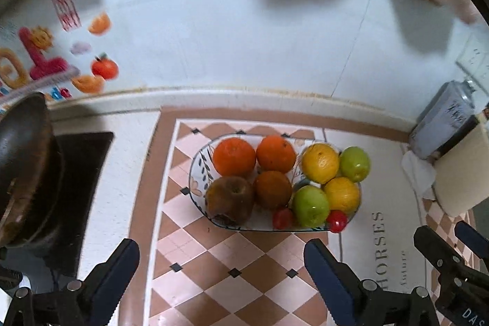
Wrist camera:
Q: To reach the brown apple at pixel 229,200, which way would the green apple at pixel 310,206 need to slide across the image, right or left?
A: left
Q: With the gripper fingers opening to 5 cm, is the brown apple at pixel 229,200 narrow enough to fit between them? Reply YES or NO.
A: NO
